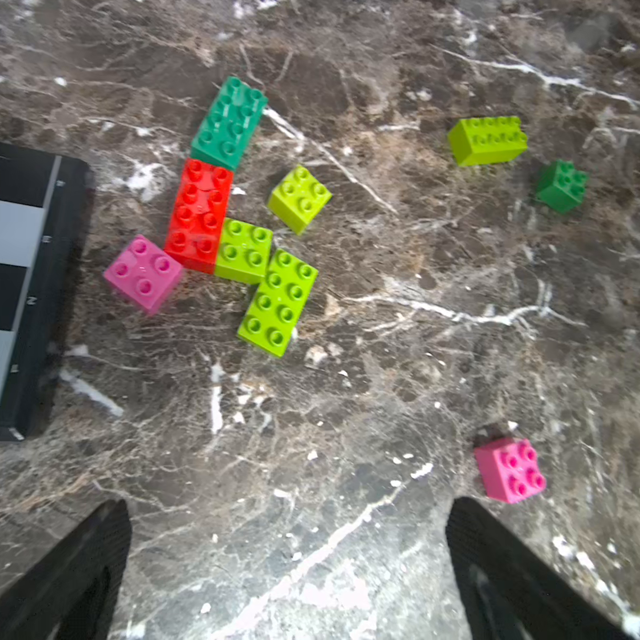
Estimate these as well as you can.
> Cropping slivers off the image's lower edge, which object is lost sooner, the green toy block seen at (282, 294) or the dark green lego brick seen at (563, 183)?
(1) the dark green lego brick (2) the green toy block
2
> Sorting the dark green lego brick seen at (563, 183) and the green toy block seen at (282, 294) by pixel x in descending order, which comes first, the green toy block seen at (282, 294) or the dark green lego brick seen at (563, 183)?
(1) the dark green lego brick (2) the green toy block
1
